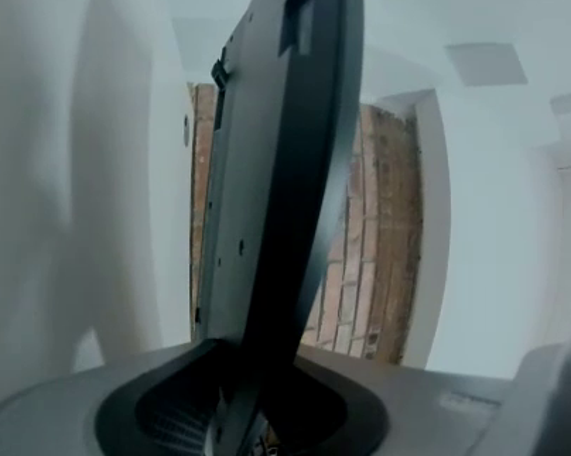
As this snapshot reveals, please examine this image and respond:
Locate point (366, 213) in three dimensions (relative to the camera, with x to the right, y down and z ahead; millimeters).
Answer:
(254, -45, 678)

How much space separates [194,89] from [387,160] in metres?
0.643

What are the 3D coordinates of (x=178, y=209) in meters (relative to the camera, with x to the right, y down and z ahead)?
(-0.215, -0.040, 0.396)

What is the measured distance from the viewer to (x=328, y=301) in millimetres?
636

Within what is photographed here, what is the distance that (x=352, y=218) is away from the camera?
2.166 ft

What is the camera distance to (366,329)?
69.1cm

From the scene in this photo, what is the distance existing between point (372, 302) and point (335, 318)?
144 millimetres

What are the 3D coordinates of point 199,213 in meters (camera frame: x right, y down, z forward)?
(-0.216, -0.039, 0.514)

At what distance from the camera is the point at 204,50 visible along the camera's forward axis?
419 mm

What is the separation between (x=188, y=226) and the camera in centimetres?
49.5

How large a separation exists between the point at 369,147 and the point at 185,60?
597mm

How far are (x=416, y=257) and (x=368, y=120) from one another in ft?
1.632

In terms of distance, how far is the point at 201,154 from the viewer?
1.693ft

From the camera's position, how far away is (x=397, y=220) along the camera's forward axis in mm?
721

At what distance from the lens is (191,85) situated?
1.667 ft

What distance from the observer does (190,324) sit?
504 millimetres

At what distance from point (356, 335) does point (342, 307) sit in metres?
0.130
